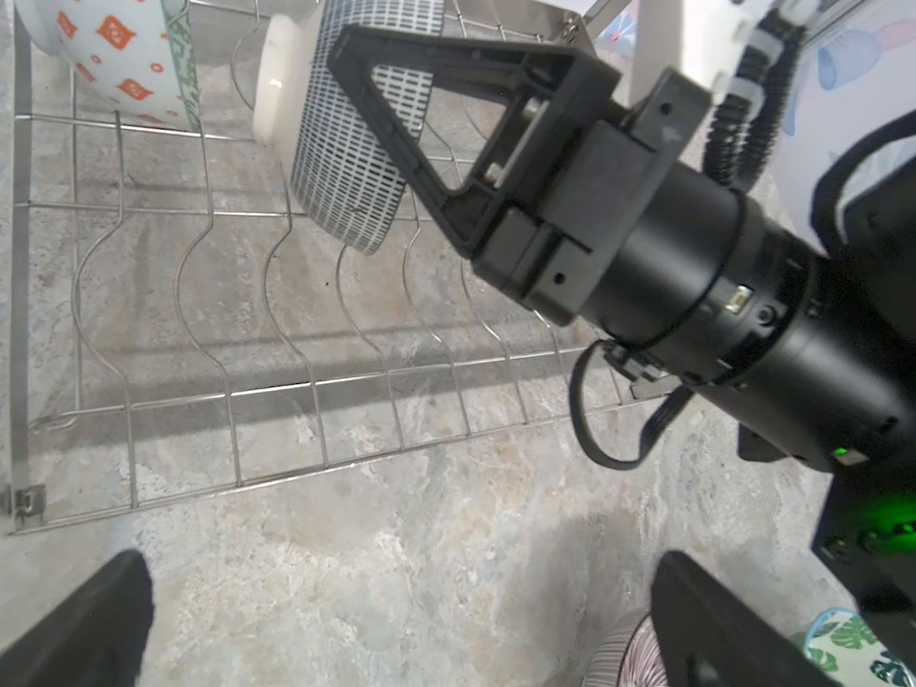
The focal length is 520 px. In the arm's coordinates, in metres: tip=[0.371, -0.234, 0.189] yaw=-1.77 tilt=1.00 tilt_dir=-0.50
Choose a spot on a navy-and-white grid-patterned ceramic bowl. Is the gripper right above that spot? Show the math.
Navy-and-white grid-patterned ceramic bowl: at (344, 179)
Going straight down, the gripper lands at: (237, 571)
Offset right in the picture ≈ 0.001 m
Offset up in the picture ≈ 0.118 m
Picture right, in the arm's axes = (cos(yaw), sin(yaw)) = (cos(-1.77), sin(-1.77)) = (-0.198, -0.980)
Picture up, in the arm's axes = (-sin(yaw), cos(yaw)) = (0.980, -0.198)
Move = offset right × picture right + offset up × picture up = 0.001 × (-0.198, -0.980) + 0.118 × (0.980, -0.198) = (0.115, -0.024) m
Goal = tip + move = (0.371, -0.234) + (0.115, -0.024) = (0.486, -0.258) m
Length of the move = √(0.115² + (-0.024)²) = 0.117 m
Lined up (within 0.02 m)? 0.117 ≥ 0.02, so no
